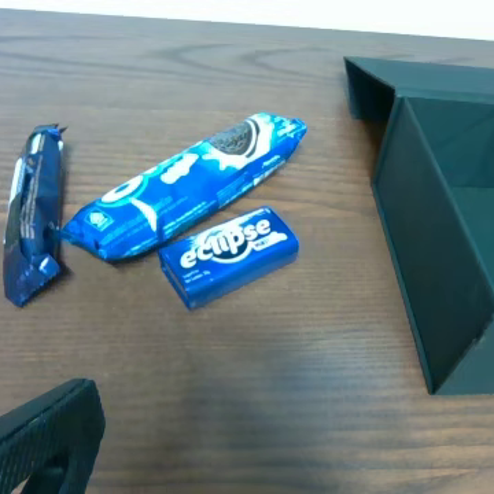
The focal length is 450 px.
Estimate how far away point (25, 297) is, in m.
0.242
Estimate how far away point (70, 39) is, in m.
0.468
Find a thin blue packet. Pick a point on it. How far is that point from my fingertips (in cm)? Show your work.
Where the fingertips would meet: pixel (297, 406), depth ≈ 9.5 cm
Thin blue packet: pixel (187, 187), depth ≈ 27.9 cm
Ahead = object depth - fingertip depth = 27.9 - 9.5 = 18.4 cm
Right of the fingertips ≈ -7.1 cm
Down from the fingertips ≈ -7.2 cm
Distance = √(ahead² + right² + down²) = √(18.4² + (-7.1)² + (-7.2)²) = 21.0 cm
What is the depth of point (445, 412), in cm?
23.6
